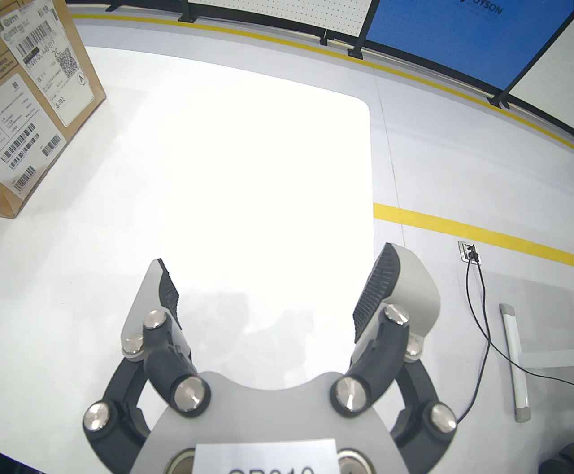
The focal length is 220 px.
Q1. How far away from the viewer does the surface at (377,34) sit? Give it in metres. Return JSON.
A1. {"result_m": 1.690}

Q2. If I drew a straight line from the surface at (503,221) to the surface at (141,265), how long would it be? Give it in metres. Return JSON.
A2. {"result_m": 1.734}

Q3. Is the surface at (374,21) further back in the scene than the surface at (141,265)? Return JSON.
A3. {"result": true}

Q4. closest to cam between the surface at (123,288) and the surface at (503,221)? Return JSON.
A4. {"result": "surface at (123,288)"}

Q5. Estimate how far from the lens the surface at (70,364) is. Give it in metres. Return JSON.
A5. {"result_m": 0.180}

